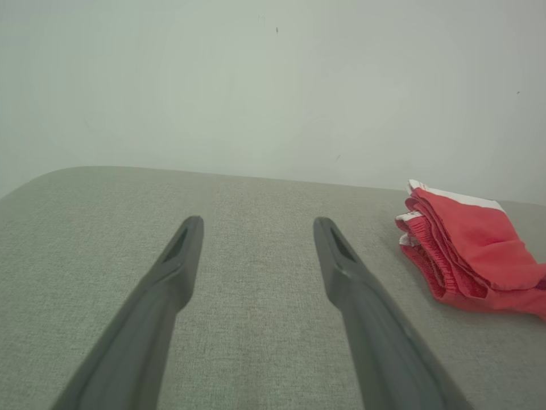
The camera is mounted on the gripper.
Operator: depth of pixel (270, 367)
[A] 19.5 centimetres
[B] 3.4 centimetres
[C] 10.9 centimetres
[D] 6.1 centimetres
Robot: A
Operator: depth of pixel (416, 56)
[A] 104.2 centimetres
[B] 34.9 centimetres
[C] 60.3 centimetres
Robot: C
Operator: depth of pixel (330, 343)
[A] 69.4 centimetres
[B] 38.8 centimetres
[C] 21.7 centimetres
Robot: C
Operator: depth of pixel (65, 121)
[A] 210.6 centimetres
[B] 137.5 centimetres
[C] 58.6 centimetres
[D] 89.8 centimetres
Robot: C
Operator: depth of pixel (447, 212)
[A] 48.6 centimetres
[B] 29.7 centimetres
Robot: B
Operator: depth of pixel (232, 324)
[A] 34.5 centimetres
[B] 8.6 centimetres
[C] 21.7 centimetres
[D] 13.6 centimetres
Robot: C
